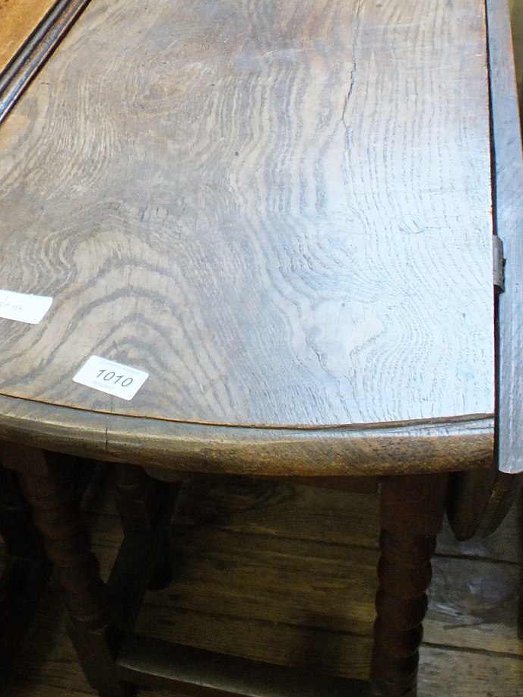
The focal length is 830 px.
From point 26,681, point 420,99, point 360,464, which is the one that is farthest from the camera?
point 26,681

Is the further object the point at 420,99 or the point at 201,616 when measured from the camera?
the point at 201,616

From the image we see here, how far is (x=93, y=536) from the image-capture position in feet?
5.18

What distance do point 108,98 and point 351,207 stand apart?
0.37 metres

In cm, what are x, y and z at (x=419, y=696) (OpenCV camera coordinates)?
(24, 53, 130)

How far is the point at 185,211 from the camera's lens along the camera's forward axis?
0.83 meters

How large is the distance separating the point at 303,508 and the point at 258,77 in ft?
2.83

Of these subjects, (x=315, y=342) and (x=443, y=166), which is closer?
(x=315, y=342)

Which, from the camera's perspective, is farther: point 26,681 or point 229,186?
point 26,681

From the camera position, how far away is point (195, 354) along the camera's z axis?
693 mm

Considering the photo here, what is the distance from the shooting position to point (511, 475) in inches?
25.7

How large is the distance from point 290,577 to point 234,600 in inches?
4.2

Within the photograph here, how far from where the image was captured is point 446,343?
0.68m

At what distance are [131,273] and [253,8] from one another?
1.78 feet

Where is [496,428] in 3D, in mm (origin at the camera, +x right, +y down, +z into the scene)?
(186, 63, 662)

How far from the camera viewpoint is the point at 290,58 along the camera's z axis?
1017 mm

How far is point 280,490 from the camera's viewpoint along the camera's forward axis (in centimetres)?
161

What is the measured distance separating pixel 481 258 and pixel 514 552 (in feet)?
2.89

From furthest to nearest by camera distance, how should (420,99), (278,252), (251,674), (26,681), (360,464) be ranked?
(26,681)
(251,674)
(420,99)
(278,252)
(360,464)

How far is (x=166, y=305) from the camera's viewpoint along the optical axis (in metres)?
0.74

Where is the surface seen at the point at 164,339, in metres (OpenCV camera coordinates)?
(-0.08, -0.01, 0.71)

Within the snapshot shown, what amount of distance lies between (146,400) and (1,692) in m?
0.84

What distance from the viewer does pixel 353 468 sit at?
0.63 metres
